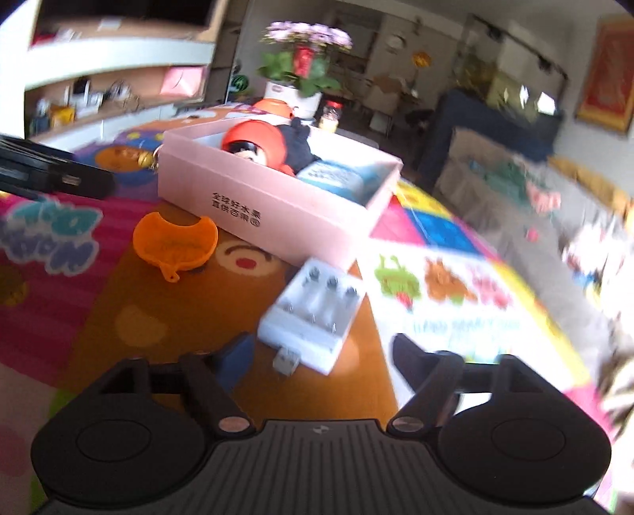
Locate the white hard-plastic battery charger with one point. [312, 317]
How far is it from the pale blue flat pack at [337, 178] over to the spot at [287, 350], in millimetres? 192 millimetres.
